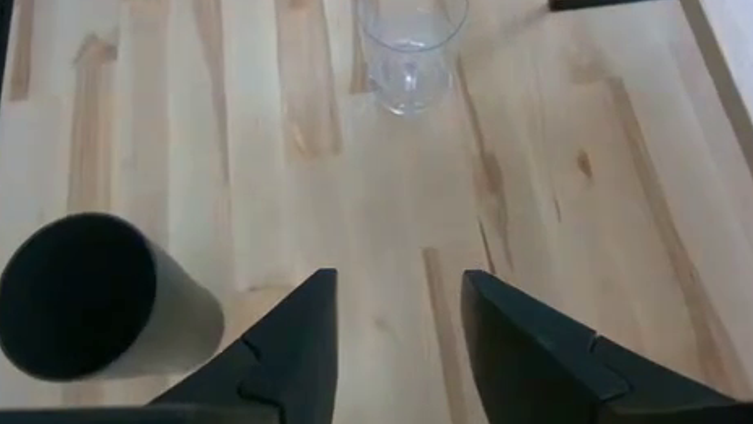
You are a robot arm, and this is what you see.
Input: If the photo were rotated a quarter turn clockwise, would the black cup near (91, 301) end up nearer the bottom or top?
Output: top
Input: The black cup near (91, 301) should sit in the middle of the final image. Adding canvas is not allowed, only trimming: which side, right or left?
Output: right
